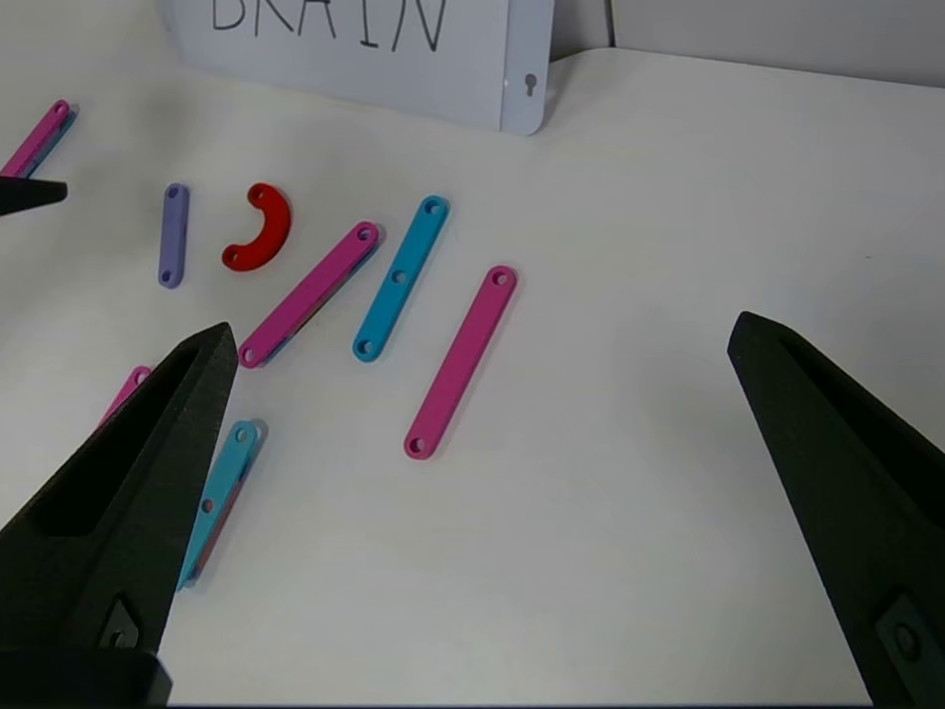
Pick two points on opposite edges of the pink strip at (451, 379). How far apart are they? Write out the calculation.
True span ~ 13.1 cm
Edges: (413, 458), (507, 267)
Span in the image = sqrt((507 - 413)**2 + (458 - 267)**2) = 213 px
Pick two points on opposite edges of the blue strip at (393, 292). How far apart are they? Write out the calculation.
True span ~ 12.0 cm
Edges: (361, 360), (440, 196)
Span in the image = sqrt((440 - 361)**2 + (360 - 196)**2) = 182 px
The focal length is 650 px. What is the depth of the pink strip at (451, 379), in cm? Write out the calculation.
Depth = focal length * true span / span in the image = 650 * 13.1 / 213 = 40.0 cm
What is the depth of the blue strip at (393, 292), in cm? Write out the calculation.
Depth = focal length * true span / span in the image = 650 * 12.0 / 182 = 42.9 cm
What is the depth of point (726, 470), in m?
0.333
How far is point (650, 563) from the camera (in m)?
0.333
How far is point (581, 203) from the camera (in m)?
0.399
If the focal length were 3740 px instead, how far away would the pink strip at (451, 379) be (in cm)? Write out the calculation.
Depth = focal length * true span / span in the image = 3740 * 13.1 / 213 = 230.0 cm
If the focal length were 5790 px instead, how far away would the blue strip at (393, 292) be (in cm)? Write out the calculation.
Depth = focal length * true span / span in the image = 5790 * 12.0 / 182 = 381.8 cm
